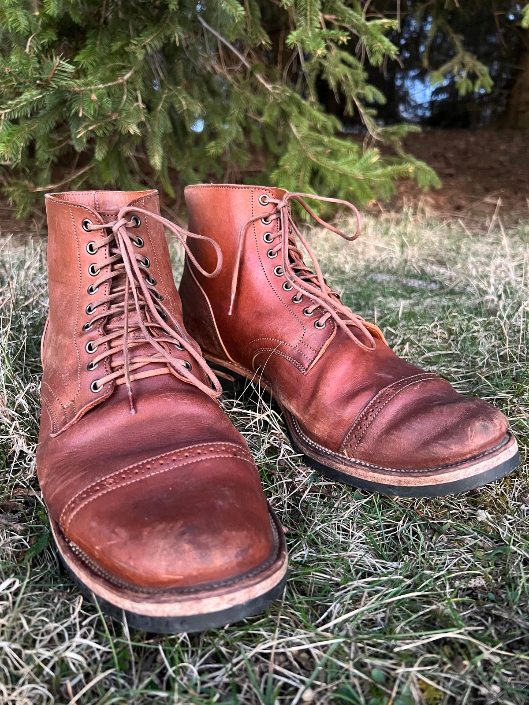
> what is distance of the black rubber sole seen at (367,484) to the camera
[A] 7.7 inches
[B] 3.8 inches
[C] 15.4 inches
[C] 15.4 inches
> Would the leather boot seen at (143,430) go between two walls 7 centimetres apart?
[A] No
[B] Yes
[A] No
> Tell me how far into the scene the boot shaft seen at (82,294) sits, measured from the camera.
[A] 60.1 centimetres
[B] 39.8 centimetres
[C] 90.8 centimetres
[B] 39.8 centimetres
